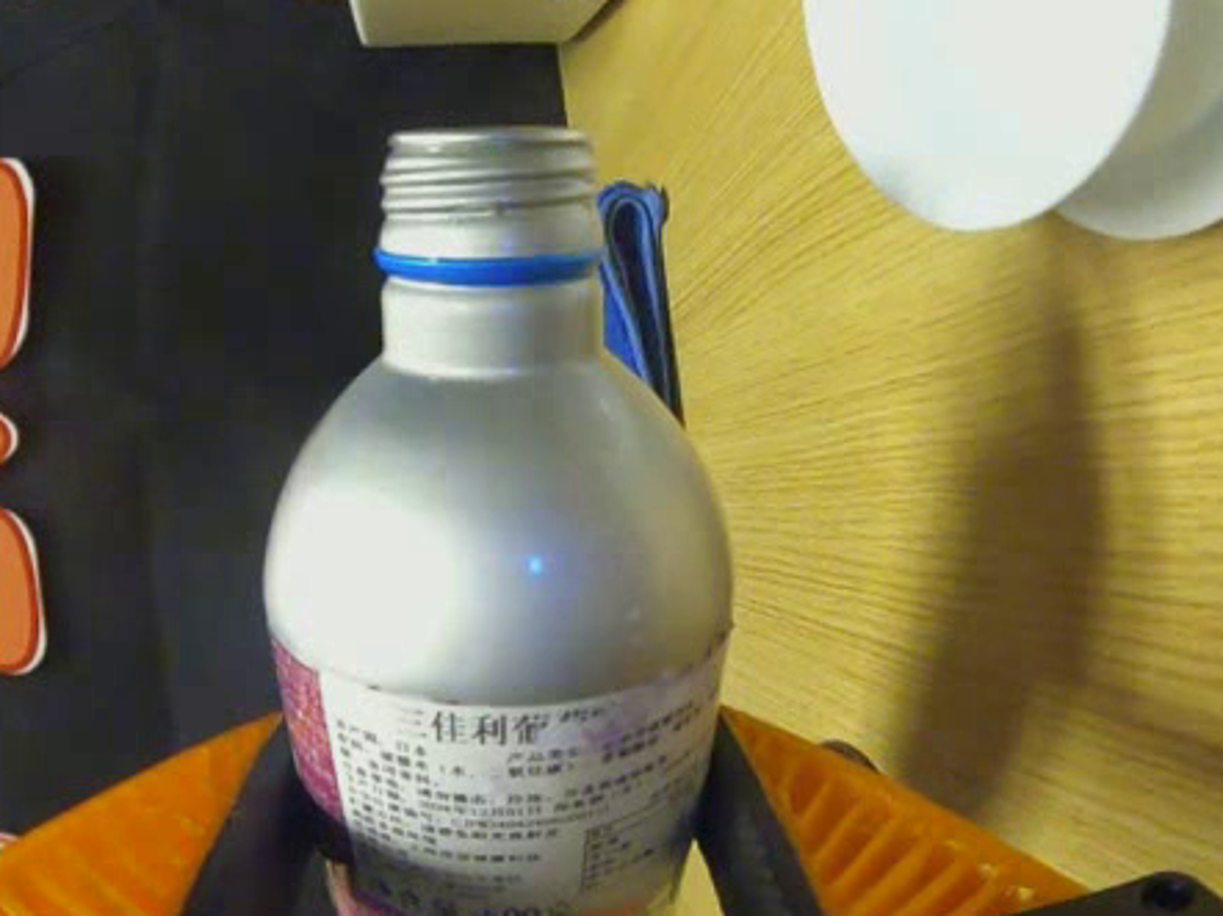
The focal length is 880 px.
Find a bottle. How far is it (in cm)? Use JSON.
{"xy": [496, 529], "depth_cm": 9.2}
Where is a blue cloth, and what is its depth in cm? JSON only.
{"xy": [632, 206], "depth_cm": 44.5}
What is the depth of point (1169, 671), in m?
0.115
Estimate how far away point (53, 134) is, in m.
0.518
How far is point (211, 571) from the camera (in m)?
0.516
